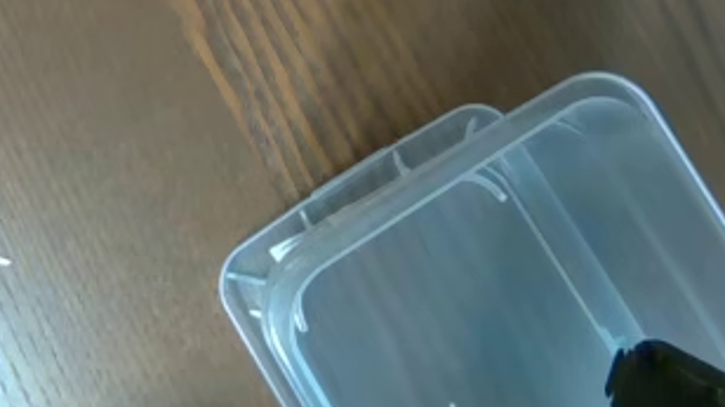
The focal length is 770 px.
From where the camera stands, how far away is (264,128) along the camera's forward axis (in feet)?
1.029

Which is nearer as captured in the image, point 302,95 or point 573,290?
point 302,95

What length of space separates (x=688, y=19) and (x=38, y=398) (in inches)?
12.97

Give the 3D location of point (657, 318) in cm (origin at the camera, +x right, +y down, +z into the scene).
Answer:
(12.4, 4.8, 35.3)

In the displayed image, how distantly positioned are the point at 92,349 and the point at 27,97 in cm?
10.2

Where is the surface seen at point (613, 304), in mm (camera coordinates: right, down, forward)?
(104, 41, 348)

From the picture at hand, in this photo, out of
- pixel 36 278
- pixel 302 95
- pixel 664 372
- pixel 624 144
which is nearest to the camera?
pixel 664 372

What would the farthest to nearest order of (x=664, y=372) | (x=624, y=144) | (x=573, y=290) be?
1. (x=573, y=290)
2. (x=624, y=144)
3. (x=664, y=372)

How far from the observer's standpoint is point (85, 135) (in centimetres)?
29.3

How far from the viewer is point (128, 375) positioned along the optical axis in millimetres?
295

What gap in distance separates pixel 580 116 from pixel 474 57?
10.8 centimetres

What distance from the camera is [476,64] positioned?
34.1 centimetres

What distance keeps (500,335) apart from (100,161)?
0.179 metres

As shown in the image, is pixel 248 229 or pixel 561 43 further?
pixel 561 43

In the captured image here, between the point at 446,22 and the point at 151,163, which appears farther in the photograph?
the point at 446,22

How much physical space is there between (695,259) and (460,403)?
0.398ft

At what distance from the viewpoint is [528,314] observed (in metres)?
0.339

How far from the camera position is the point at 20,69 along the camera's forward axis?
0.286 m

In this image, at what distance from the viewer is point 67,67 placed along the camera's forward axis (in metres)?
0.292

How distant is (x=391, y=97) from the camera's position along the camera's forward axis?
32.9cm

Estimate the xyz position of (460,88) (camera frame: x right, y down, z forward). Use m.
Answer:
(0.041, -0.051, 0.338)

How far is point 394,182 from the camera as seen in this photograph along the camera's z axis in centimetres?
32.1

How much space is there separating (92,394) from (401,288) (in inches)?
5.07
